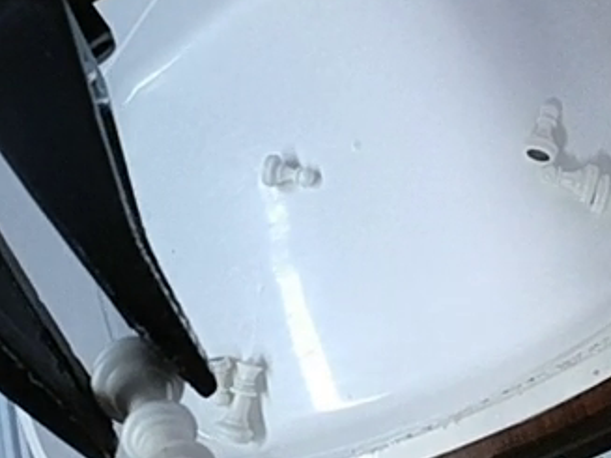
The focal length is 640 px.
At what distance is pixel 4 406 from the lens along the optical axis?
37.8 centimetres

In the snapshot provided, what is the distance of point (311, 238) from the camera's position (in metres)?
0.304

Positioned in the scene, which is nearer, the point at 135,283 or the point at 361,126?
the point at 135,283

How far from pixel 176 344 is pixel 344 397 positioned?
18.4cm

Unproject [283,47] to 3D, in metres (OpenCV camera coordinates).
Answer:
(-0.011, -0.096, 0.329)

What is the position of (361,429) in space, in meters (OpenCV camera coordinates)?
(0.026, 0.087, 0.270)

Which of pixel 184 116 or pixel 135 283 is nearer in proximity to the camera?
pixel 135 283

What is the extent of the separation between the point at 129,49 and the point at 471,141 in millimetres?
212

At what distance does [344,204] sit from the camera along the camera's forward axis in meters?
0.298

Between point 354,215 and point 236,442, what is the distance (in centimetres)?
12.2

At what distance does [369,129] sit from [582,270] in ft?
0.390

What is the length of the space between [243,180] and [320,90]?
0.061m

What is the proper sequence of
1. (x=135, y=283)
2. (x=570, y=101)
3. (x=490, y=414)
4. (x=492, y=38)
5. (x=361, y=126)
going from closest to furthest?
(x=135, y=283) → (x=490, y=414) → (x=570, y=101) → (x=492, y=38) → (x=361, y=126)

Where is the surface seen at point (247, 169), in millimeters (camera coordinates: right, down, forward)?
(-30, -31, 327)

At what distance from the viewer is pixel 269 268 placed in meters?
0.311

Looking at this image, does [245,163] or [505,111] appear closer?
[505,111]

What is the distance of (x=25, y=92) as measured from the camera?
3.41 inches

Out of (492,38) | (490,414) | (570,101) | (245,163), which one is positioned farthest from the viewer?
(245,163)

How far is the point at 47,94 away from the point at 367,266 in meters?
0.214

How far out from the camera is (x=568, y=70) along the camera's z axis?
0.851 ft

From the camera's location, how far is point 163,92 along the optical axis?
363mm

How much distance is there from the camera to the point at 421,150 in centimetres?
28.6

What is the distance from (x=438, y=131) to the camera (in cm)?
28.4
